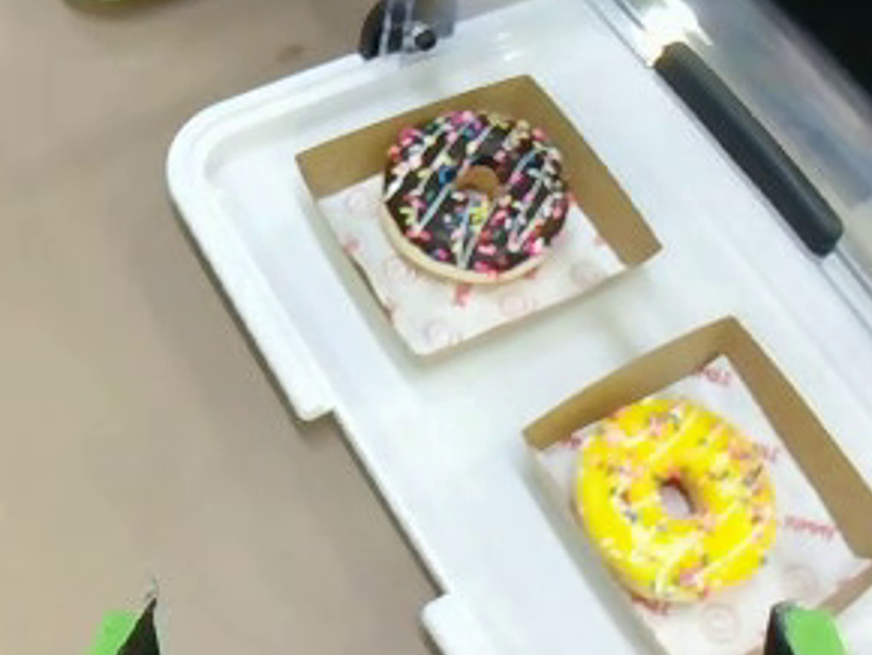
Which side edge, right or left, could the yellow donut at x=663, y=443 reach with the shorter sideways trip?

Right

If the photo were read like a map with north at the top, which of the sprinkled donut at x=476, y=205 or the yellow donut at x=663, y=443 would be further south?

The yellow donut

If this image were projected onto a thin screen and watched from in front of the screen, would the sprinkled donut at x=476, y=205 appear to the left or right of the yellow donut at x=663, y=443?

Left

